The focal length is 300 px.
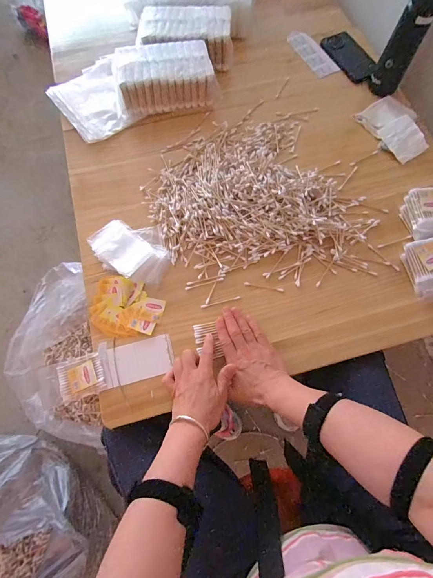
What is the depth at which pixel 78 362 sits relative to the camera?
47.5 centimetres

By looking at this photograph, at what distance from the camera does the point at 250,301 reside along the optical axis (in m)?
0.506

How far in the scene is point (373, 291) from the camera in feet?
1.655

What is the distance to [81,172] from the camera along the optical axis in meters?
0.599

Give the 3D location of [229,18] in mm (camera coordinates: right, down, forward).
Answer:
(28, -580, 644)

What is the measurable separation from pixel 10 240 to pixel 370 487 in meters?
1.254

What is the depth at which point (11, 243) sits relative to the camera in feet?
3.570

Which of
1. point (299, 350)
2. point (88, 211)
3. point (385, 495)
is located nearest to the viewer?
point (385, 495)

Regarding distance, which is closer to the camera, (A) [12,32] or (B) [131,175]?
(B) [131,175]

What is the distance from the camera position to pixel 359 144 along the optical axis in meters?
0.596

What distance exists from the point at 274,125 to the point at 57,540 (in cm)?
99.3

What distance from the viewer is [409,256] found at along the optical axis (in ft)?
1.596

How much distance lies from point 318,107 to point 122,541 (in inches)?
30.28

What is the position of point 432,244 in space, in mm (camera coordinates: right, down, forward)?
(338, -70, 469)

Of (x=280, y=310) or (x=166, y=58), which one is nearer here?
(x=280, y=310)

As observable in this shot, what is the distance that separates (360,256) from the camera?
0.519 meters

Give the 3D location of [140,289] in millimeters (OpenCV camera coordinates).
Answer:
(-130, 2, 513)

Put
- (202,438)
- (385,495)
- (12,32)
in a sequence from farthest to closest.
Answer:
1. (12,32)
2. (202,438)
3. (385,495)

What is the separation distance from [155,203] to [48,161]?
90.1 cm

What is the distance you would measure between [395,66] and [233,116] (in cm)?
31.7

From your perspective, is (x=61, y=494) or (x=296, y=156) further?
(x=61, y=494)

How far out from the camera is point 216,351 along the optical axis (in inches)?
18.89

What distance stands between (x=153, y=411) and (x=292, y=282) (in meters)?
0.306
